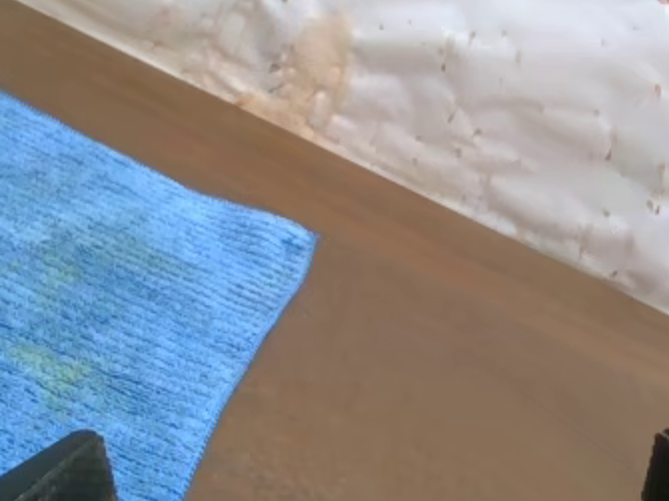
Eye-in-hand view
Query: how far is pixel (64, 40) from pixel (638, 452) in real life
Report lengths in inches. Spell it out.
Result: twenty-three inches
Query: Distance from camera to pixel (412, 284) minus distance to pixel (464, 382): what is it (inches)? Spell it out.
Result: three inches
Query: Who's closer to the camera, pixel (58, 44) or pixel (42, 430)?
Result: pixel (42, 430)
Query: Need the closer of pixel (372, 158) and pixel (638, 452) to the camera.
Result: pixel (638, 452)
